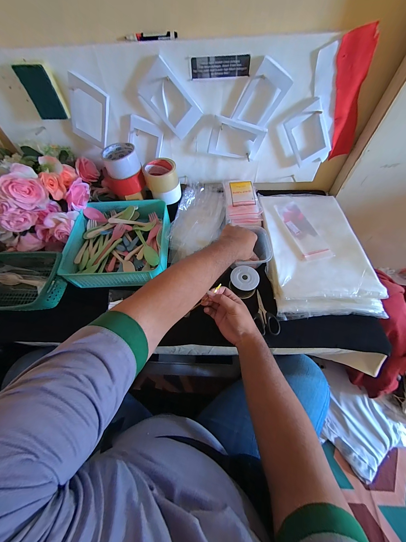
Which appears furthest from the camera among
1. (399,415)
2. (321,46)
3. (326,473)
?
(399,415)

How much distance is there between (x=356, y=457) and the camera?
71.8 centimetres

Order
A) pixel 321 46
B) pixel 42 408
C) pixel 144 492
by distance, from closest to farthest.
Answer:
1. pixel 42 408
2. pixel 144 492
3. pixel 321 46

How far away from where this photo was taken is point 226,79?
0.466 m

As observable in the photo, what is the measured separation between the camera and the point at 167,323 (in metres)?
0.303

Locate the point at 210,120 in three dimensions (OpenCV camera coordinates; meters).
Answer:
(0.020, -0.393, 0.519)

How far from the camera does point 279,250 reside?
0.519 meters

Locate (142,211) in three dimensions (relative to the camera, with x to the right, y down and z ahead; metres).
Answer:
(-0.184, -0.179, 0.599)

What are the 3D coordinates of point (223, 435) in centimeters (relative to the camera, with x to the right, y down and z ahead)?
(4.3, 34.7, 41.8)

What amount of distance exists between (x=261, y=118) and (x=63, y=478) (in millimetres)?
729

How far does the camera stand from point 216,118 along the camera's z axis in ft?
1.675

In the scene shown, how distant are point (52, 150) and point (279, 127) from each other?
615 millimetres

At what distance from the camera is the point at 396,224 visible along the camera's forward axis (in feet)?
2.945

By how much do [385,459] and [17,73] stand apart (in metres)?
1.591

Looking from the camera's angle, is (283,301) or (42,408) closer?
(42,408)

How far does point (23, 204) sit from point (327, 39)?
0.747 meters

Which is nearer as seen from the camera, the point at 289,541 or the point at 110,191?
the point at 289,541

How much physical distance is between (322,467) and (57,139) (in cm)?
95.0

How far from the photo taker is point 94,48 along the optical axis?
1.432 feet

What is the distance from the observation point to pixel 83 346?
22.0cm

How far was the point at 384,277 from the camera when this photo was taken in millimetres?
797

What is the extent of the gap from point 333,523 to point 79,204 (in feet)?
2.455

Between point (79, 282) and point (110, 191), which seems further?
point (110, 191)
